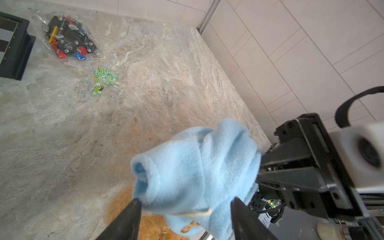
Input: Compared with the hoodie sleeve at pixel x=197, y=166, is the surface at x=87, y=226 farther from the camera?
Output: yes
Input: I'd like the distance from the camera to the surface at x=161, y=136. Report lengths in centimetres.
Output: 38.0cm from the camera.
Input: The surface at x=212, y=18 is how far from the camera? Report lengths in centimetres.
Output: The depth is 73.8cm.
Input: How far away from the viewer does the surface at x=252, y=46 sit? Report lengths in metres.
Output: Maybe 0.645m.
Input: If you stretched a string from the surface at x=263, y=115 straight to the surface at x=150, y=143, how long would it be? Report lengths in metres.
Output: Roughly 0.618m in a straight line.
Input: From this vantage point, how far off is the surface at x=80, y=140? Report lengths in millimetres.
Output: It's about 284mm away.
